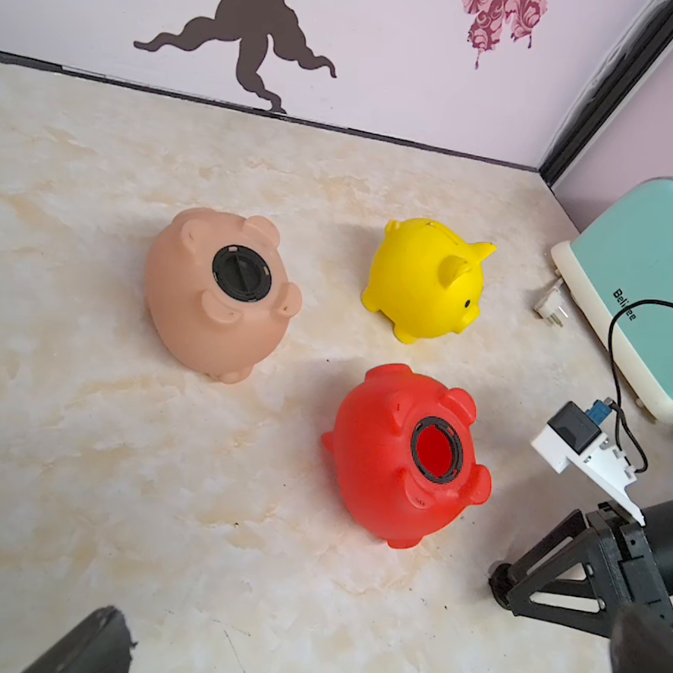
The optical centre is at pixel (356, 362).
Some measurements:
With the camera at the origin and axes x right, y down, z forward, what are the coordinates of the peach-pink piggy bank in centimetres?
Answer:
(-9.4, -3.1, 34.5)
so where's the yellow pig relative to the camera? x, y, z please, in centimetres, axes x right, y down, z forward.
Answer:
(6.0, -5.9, 47.5)
